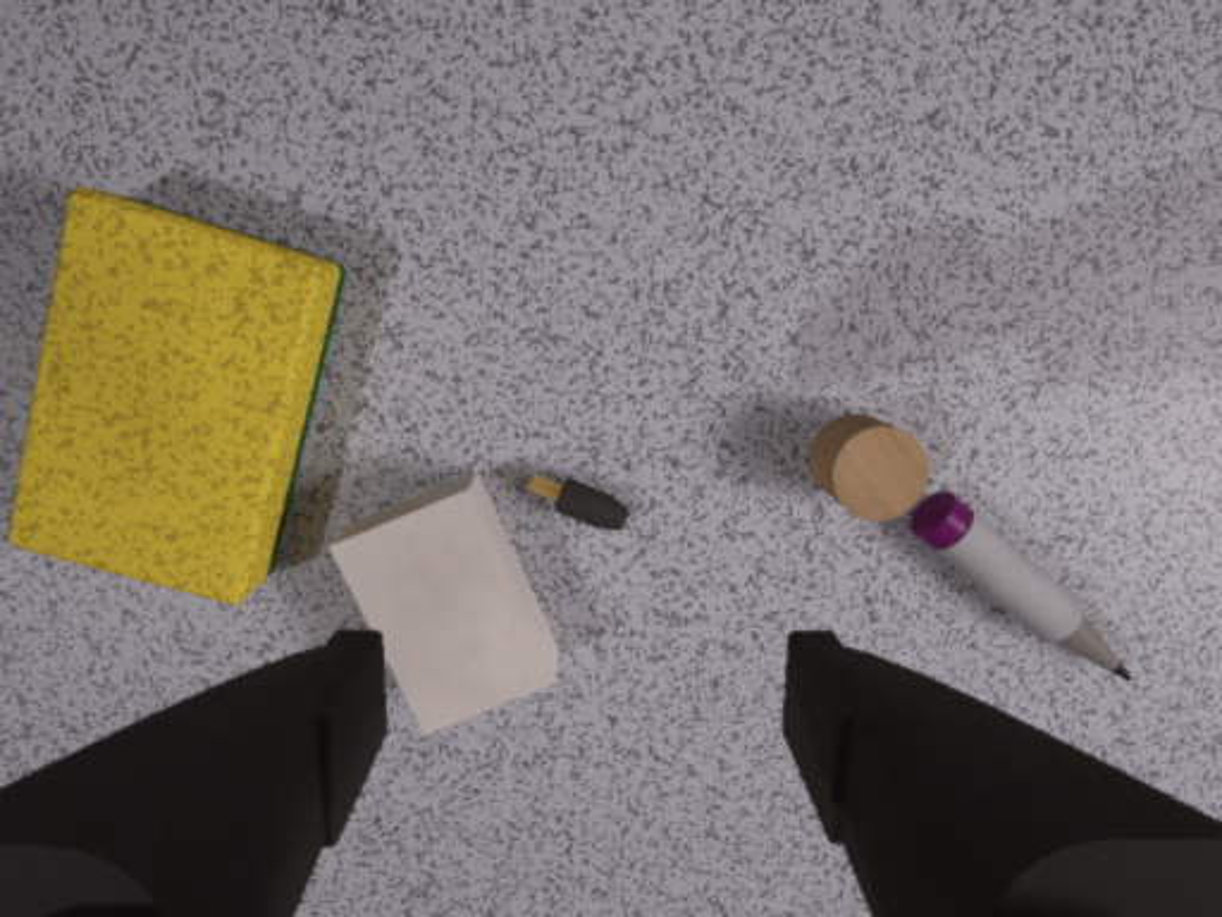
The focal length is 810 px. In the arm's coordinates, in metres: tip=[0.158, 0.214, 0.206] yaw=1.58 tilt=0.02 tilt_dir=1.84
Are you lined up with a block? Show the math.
Block: pixel (449, 602)
Spot straight below the gripper: (577, 472)
Gap right in the picture ≈ -0.038 m
Gap up in the picture ≈ -0.036 m
Picture right, in the arm's axes = (cos(yaw), sin(yaw)) = (cos(1.58), sin(1.58)) = (-0.009, 1.000)
Picture up, in the arm's axes = (-sin(yaw), cos(yaw)) = (-1.000, -0.009)
Move = gap right × picture right + gap up × picture up = -0.038 × (-0.009, 1.000) + (-0.036) × (-1.000, -0.009) = (0.036, -0.038) m
New position = tip + move = (0.158, 0.214) + (0.036, -0.038) = (0.194, 0.176) m
Distance to move = √(0.036² + (-0.038)²) = 0.052 m
Lined up (within 0.02 m)? 0.052 ≥ 0.02, so no
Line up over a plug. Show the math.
Plug: pixel (583, 502)
Spot straight below the gripper: (577, 472)
Gap right in the picture ≈ 0.002 m
Gap up in the picture ≈ -0.007 m
Picture right, in the arm's axes = (cos(yaw), sin(yaw)) = (cos(1.58), sin(1.58)) = (-0.009, 1.000)
Picture up, in the arm's axes = (-sin(yaw), cos(yaw)) = (-1.000, -0.009)
Move = gap right × picture right + gap up × picture up = 0.002 × (-0.009, 1.000) + (-0.007) × (-1.000, -0.009) = (0.007, 0.002) m
New position = tip + move = (0.158, 0.214) + (0.007, 0.002) = (0.165, 0.216) m
Distance to move = √(0.007² + 0.002²) = 0.007 m
Lined up to begin with (within 0.02 m)? 0.007 < 0.02, so yes
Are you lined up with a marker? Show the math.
Marker: pixel (1010, 579)
Spot straight below the gripper: (577, 472)
Gap right in the picture ≈ 0.140 m
Gap up in the picture ≈ -0.031 m
Picture right, in the arm's axes = (cos(yaw), sin(yaw)) = (cos(1.58), sin(1.58)) = (-0.009, 1.000)
Picture up, in the arm's axes = (-sin(yaw), cos(yaw)) = (-1.000, -0.009)
Move = gap right × picture right + gap up × picture up = 0.140 × (-0.009, 1.000) + (-0.031) × (-1.000, -0.009) = (0.030, 0.140) m
New position = tip + move = (0.158, 0.214) + (0.030, 0.140) = (0.188, 0.354) m
Distance to move = √(0.030² + 0.140²) = 0.143 m
Lined up (within 0.02 m)? 0.143 ≥ 0.02, so no
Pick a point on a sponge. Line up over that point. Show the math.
Sponge: pixel (170, 397)
Spot straight below the gripper: (577, 472)
Gap right in the picture ≈ -0.114 m
Gap up in the picture ≈ 0.028 m
Picture right, in the arm's axes = (cos(yaw), sin(yaw)) = (cos(1.58), sin(1.58)) = (-0.009, 1.000)
Picture up, in the arm's axes = (-sin(yaw), cos(yaw)) = (-1.000, -0.009)
Move = gap right × picture right + gap up × picture up = -0.114 × (-0.009, 1.000) + 0.028 × (-1.000, -0.009) = (-0.027, -0.114) m
New position = tip + move = (0.158, 0.214) + (-0.027, -0.114) = (0.131, 0.100) m
Distance to move = √((-0.027)² + (-0.114)²) = 0.117 m
Lined up to begin with (within 0.02 m)? 0.117 ≥ 0.02, so no
